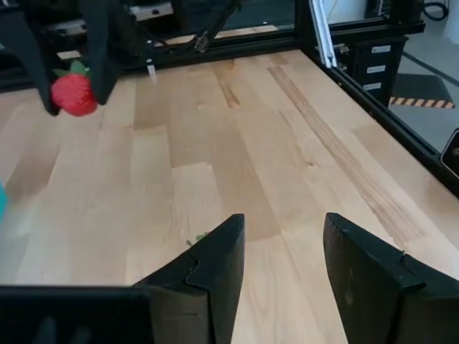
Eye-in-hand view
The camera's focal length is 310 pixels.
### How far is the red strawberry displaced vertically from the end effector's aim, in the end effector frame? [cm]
Up by 3.1 cm

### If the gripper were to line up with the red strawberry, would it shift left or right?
Left

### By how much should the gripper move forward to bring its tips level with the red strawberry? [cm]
~13.4 cm

